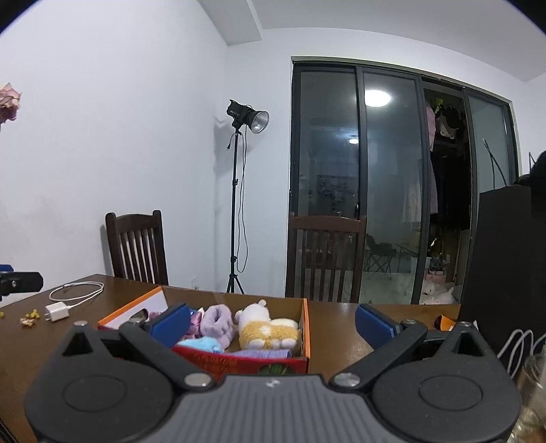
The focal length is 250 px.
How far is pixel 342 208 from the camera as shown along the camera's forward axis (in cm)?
202.8

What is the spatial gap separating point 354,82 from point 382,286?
1848mm

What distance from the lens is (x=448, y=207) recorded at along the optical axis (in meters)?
2.500

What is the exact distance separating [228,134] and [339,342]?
189.3 centimetres

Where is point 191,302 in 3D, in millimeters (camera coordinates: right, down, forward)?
(-181, 123, 535)

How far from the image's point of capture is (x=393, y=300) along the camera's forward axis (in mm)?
2085

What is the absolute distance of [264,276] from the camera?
204.4 centimetres

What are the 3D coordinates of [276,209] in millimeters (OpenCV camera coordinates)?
(23, -291, 1963)

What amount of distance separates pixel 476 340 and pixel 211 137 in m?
2.062

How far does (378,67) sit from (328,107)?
652 millimetres

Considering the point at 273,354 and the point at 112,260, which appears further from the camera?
the point at 112,260

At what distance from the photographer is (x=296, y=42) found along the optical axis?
5.677 feet

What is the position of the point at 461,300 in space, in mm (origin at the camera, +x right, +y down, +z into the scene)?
(1818, 513, 1932)

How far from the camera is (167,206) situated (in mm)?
1348

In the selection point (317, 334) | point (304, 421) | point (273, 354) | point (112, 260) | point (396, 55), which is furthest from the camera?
point (396, 55)

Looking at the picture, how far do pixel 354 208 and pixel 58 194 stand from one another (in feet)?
6.487

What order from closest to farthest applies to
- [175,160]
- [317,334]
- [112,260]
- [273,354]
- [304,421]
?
1. [304,421]
2. [273,354]
3. [317,334]
4. [112,260]
5. [175,160]

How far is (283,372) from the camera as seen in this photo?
11.20 inches

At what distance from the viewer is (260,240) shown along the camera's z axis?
6.569ft

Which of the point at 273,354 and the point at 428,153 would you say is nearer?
the point at 273,354

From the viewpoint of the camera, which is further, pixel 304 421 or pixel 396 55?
pixel 396 55

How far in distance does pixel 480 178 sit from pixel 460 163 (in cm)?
85.6

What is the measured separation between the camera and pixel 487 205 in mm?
411
